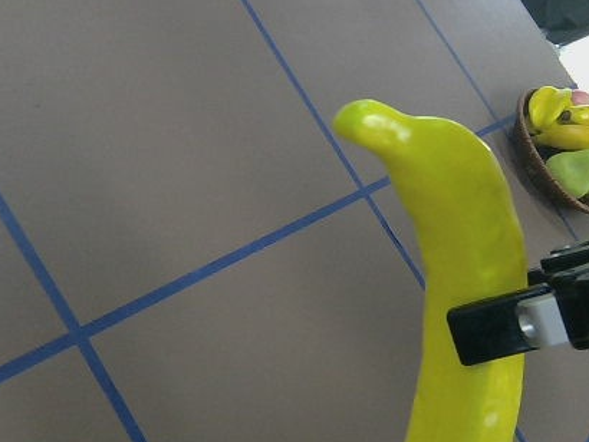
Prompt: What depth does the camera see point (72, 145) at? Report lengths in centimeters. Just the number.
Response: 54

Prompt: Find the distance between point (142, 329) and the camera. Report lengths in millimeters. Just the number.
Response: 506

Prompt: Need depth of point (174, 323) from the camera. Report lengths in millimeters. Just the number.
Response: 526

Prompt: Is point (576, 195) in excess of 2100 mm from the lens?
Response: No

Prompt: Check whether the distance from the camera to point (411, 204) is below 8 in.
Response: No

